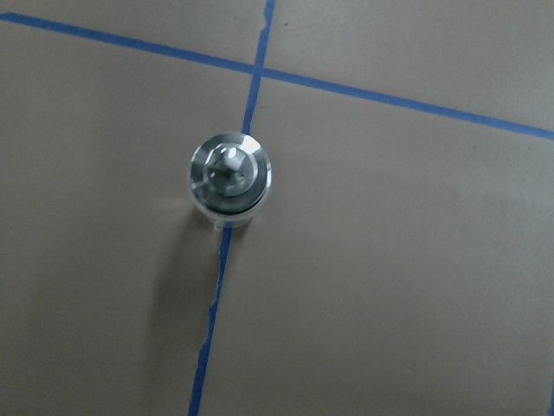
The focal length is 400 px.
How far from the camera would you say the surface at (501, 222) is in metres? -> 0.461 metres
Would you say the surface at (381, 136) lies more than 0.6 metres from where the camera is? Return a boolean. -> False
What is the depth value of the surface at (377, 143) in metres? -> 0.445 metres
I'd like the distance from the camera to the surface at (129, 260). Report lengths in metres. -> 0.402 metres
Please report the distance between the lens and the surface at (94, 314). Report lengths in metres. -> 0.395 metres
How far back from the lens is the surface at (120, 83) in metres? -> 0.410 metres
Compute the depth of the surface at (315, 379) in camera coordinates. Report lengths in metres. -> 0.421 metres
